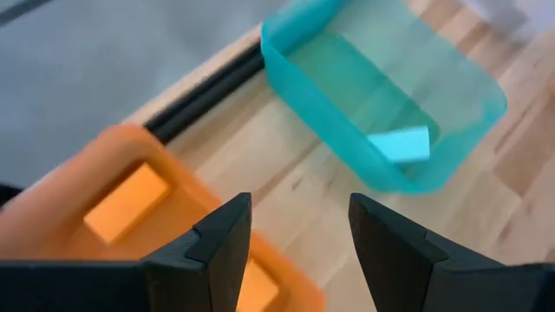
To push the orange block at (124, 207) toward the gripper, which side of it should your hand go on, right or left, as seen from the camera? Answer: Left
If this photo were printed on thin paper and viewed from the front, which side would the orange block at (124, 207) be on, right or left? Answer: Left
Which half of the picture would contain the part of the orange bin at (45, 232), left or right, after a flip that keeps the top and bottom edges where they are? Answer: Right
